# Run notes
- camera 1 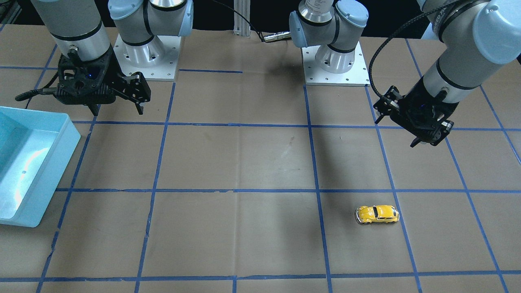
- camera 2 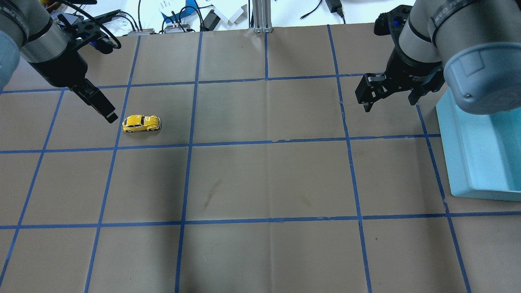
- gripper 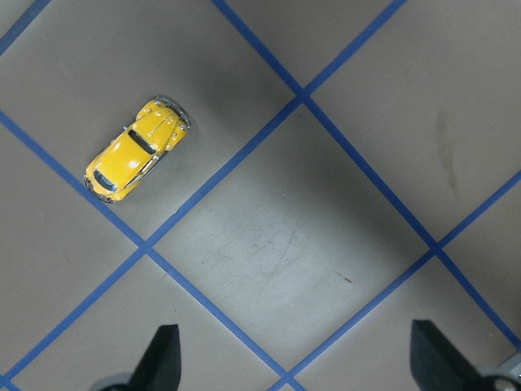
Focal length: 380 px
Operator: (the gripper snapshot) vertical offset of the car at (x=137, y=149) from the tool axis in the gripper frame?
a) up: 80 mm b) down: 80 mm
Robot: a) up: 80 mm
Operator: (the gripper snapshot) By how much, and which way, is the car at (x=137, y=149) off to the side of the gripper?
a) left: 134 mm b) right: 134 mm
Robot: a) left: 134 mm
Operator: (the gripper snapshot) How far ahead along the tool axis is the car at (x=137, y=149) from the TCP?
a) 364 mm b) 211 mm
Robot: b) 211 mm
